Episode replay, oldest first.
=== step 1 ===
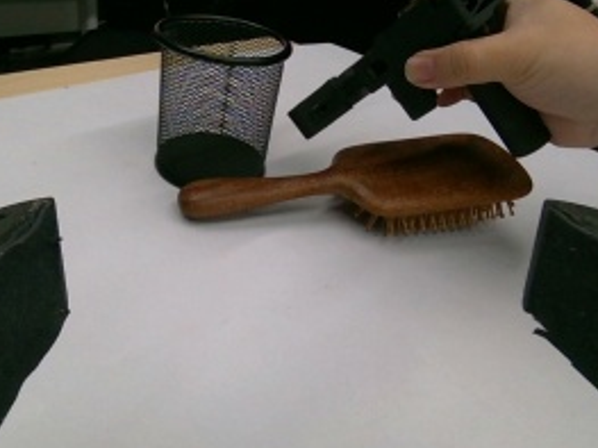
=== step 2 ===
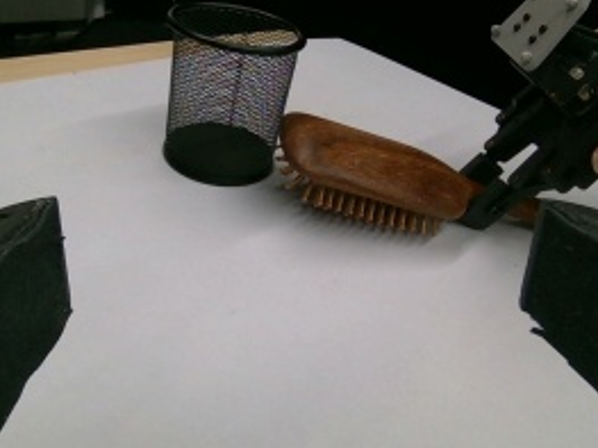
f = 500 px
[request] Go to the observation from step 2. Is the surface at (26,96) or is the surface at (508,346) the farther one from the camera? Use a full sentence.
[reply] Of the surface at (26,96) and the surface at (508,346), the one with the larger depth is the surface at (26,96).
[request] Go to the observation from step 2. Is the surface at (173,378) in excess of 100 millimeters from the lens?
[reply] yes
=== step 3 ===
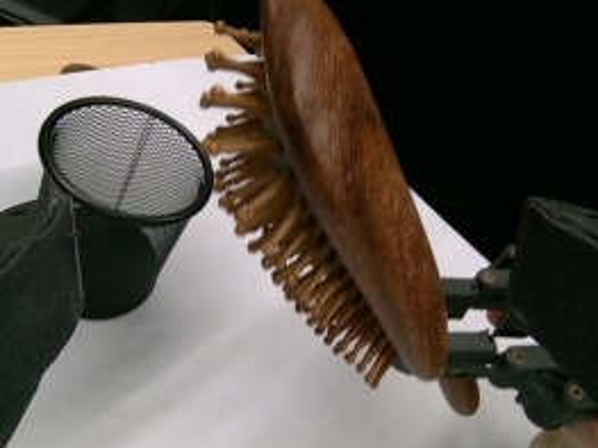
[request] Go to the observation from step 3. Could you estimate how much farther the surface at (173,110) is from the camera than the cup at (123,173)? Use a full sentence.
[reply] Along the optical axis, the surface at (173,110) is offset behind the cup at (123,173) by 143 millimeters.
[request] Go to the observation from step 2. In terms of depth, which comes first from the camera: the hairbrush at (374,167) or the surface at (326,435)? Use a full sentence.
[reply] Comparing how far the hairbrush at (374,167) and the surface at (326,435) are from the camera, the nearer is the surface at (326,435).
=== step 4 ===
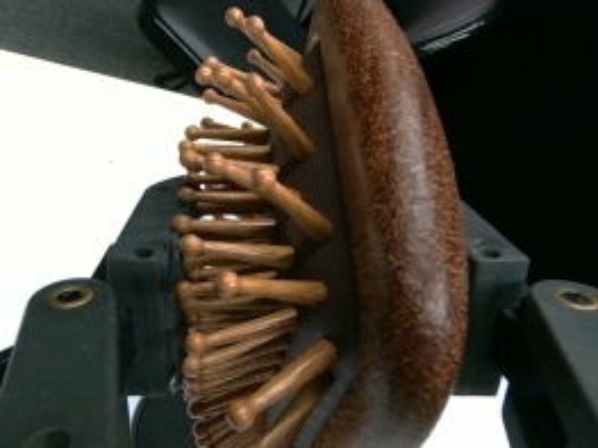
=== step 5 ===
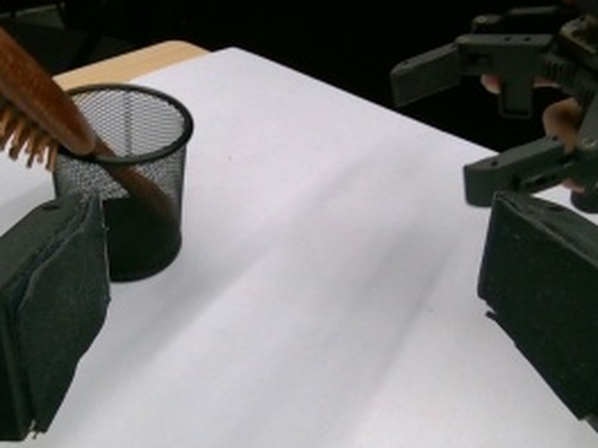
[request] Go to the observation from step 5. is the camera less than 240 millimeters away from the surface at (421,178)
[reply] no
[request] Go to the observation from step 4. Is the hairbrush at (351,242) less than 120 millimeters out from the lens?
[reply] yes
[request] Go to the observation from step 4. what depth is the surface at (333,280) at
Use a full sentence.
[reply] The distance between the camera and the surface at (333,280) comes out to 76 millimeters.
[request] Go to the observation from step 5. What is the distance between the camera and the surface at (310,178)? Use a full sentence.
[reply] From the lens, the surface at (310,178) is about 455 millimeters away.
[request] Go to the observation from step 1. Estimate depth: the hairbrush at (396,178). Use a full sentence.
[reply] The camera sees the hairbrush at (396,178) at a depth of 335 millimeters.
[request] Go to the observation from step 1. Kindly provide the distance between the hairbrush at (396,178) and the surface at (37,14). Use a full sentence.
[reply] The distance from the hairbrush at (396,178) to the surface at (37,14) is 1671 millimeters.
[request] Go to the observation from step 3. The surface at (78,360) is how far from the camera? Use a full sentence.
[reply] Along the camera's viewing axis, the surface at (78,360) is 268 millimeters out.
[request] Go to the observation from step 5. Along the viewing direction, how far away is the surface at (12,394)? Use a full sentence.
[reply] The distance from the camera to the surface at (12,394) is 68 millimeters.
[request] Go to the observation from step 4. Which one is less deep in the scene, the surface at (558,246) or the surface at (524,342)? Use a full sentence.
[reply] Between the surface at (524,342) and the surface at (558,246), the nearer to the camera turns out to be the surface at (524,342).
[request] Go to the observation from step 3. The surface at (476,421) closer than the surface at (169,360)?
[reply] no
